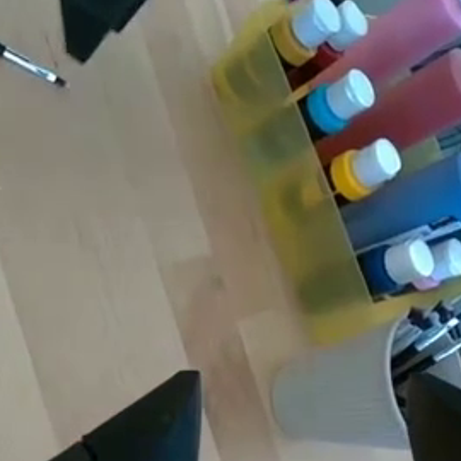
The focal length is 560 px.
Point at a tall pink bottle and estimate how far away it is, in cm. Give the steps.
Location: (434, 99)
Opposite edges: (401, 82), (433, 135)
Size in pixels = √((433 − 401)² + (135 − 82)²) = 62 px
True size ≈ 4.7 cm
Distance from the camera = focal length × true size / size in pixels = 560 × 4.7 / 62 = 42.5 cm
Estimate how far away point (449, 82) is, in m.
0.394
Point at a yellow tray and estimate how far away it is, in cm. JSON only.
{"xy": [342, 313], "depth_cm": 39.8}
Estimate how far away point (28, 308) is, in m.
0.288
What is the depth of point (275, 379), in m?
0.390
